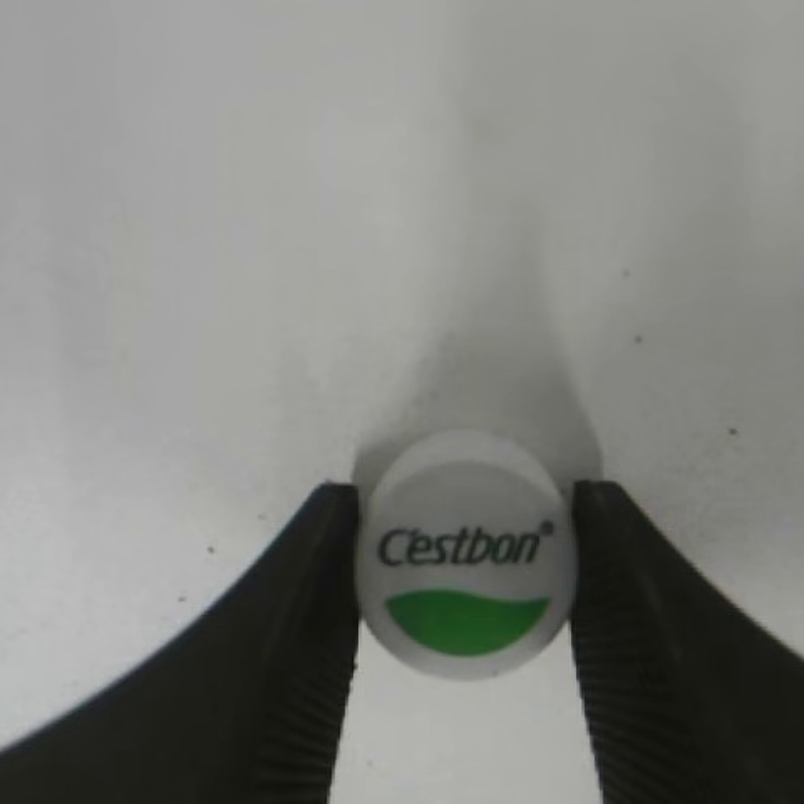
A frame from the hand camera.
the white cap, width
[A] 0.043 meters
[B] 0.029 meters
B
